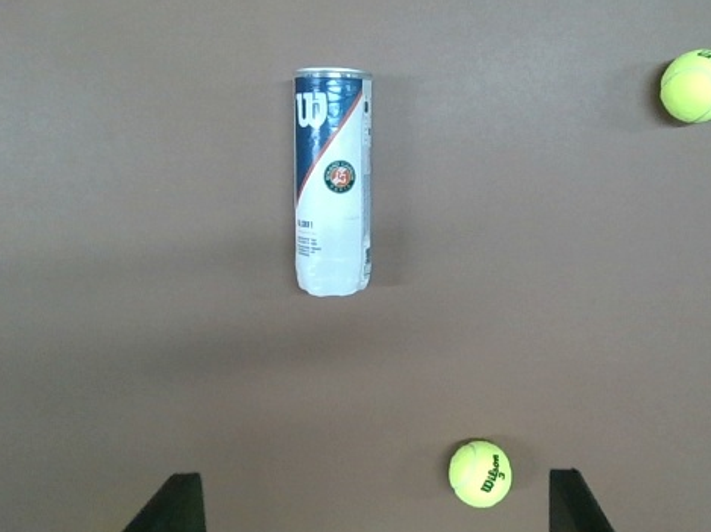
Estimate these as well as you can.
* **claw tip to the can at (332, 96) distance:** 42 centimeters
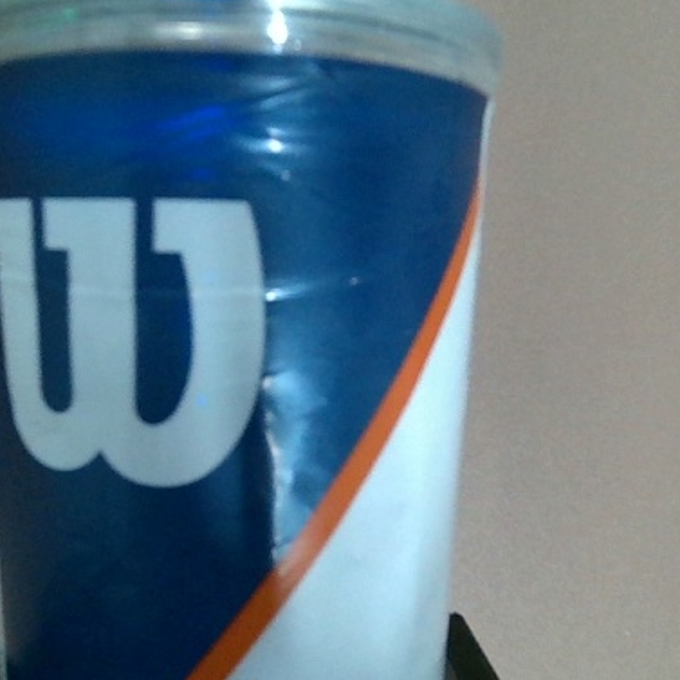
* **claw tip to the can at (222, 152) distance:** 12 centimeters
